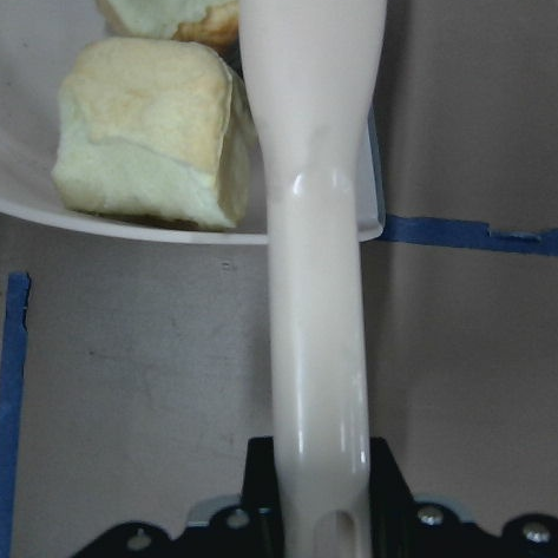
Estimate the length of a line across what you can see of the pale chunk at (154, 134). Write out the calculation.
True size ≈ 5.4 cm
Edge pixels: (145, 216), (165, 40)
Size in the image = √((165 - 145)² + (216 - 40)²) = 177 px
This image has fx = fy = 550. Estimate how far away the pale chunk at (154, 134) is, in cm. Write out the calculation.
Depth = focal length · true size / size in the image = 550 · 5.4 / 177 = 16.8 cm
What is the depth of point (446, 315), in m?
0.203
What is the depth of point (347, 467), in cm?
13.4
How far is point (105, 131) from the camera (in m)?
0.167
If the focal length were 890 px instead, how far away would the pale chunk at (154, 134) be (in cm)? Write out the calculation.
Depth = focal length · true size / size in the image = 890 · 5.4 / 177 = 27.2 cm
